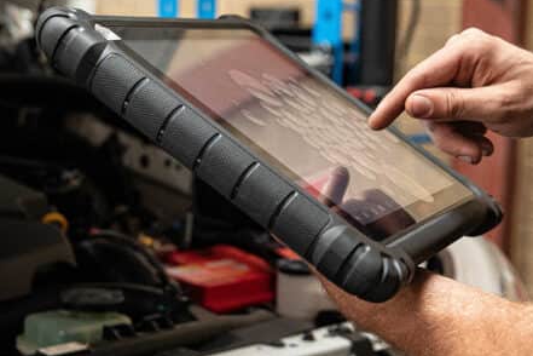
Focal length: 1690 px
[request] Of the red battery box at (222, 277) and the black tablet case at (243, 167), which one is farther from the camera?
A) the red battery box
B) the black tablet case
[reply] A)
[request] Measure the black tablet case at (243, 167) for me, longest side.
A) 33 centimeters
B) 52 centimeters
[reply] A)
